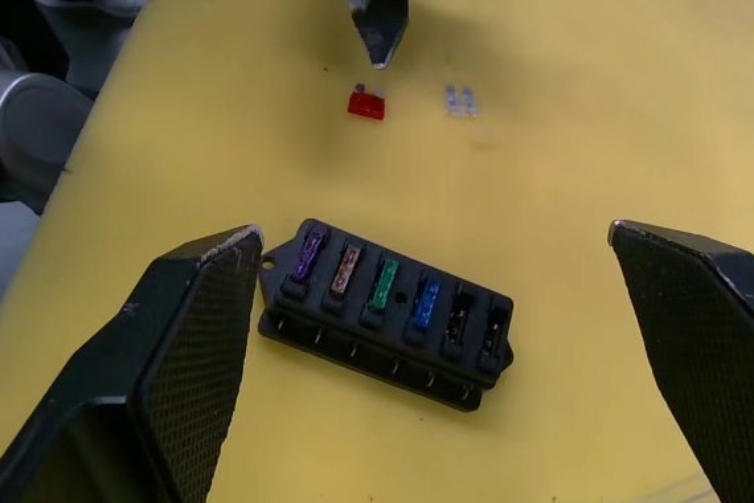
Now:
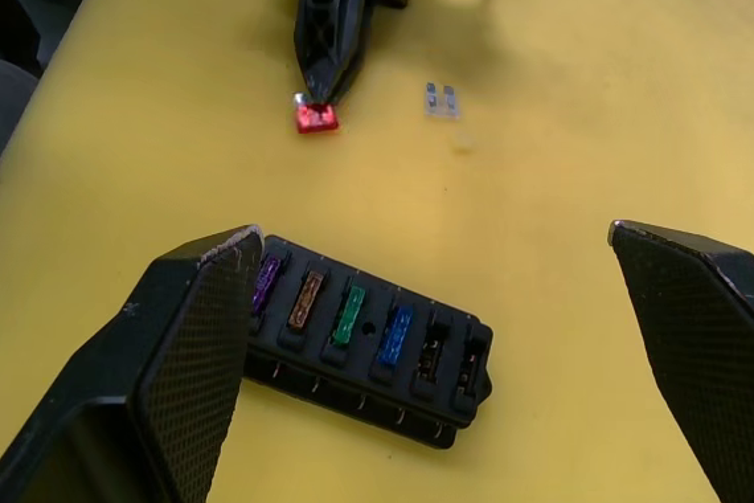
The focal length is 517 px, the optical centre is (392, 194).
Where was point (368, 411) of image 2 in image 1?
[401, 374]
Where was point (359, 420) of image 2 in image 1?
[392, 384]
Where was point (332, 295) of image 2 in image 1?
[368, 267]
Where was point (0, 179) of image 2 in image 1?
[72, 170]
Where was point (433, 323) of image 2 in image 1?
[459, 293]
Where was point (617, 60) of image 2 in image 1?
[623, 63]
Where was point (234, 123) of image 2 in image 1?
[275, 120]
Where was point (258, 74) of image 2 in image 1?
[294, 77]
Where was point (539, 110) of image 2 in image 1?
[550, 109]
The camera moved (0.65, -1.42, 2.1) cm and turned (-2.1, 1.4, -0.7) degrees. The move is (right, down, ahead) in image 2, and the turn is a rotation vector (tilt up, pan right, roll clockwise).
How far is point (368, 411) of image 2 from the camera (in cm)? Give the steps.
Same point in image 1: (401, 374)
Lens distortion: small
Corrected for the turn = (401, 374) rotated by (2.1, -1.4, 0.7) degrees = (386, 353)
Disparity in y = 353 − 411 = -58 px
Pixels from centre = 353 − 194 = 159 px
Depth = (focal length × move down − pixels from centre × move ahead) / disparity = (517 × (-1.42) − 159 × 2.1) / (-58) = (-734.14 − 333.9) / (-58) = -1068.04 / (-58) = 18.4 cm
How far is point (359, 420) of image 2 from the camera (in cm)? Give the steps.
Same point in image 1: (392, 384)
Lens distortion: small
Corrected for the turn = (392, 384) rotated by (2.1, -1.4, 0.7) degrees = (377, 363)
Disparity in y = 363 − 420 = -57 px
Pixels from centre = 363 − 194 = 169 px
Depth = (focal length × move down − pixels from centre × move ahead) / disparity = (517 × (-1.42) − 169 × 2.1) / (-57) = (-734.14 − 354.9) / (-57) = -1089.04 / (-57) = 19.1 cm
